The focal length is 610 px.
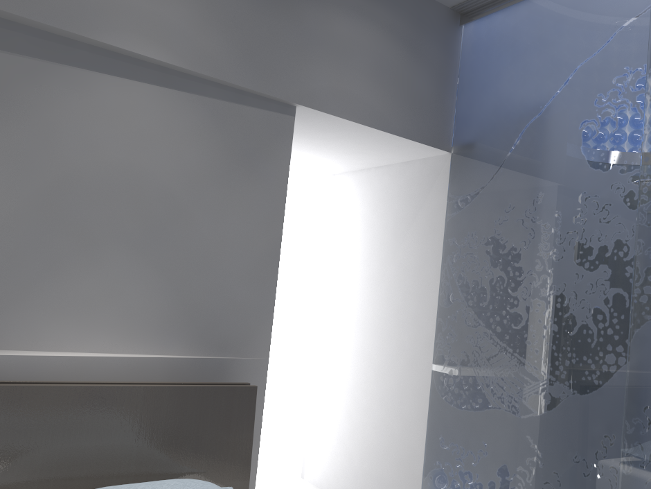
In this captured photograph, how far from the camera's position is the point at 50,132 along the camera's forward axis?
213 cm

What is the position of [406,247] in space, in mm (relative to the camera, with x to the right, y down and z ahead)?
(450, 19, 3428)

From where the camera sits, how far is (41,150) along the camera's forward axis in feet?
6.94

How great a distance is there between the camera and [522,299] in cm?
271

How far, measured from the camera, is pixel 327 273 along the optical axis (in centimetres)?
403

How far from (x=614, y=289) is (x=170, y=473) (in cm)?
178

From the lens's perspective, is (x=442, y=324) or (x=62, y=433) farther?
(x=442, y=324)

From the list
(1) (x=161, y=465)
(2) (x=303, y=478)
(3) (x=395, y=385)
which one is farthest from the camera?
(2) (x=303, y=478)

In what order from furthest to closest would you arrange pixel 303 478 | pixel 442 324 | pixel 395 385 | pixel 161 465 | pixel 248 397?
pixel 303 478 → pixel 395 385 → pixel 442 324 → pixel 248 397 → pixel 161 465

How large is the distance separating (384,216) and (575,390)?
5.05 ft

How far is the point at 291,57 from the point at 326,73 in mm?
188

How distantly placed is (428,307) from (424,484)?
2.89ft

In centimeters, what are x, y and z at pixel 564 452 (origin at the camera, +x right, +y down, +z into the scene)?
(95, 83, 245)

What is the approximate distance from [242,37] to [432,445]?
2.10 m

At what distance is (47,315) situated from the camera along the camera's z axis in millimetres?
2122

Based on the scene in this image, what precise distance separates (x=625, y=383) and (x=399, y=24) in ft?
6.26

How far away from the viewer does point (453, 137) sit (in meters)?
3.20

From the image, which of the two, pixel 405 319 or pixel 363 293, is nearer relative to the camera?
pixel 405 319

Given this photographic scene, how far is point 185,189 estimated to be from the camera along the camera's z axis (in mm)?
2409

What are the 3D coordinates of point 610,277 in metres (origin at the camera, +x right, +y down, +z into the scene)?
(1.11, 0.13, 2.39)

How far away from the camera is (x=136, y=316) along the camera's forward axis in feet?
7.52

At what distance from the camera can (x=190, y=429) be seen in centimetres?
217

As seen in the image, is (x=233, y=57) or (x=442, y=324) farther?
(x=442, y=324)
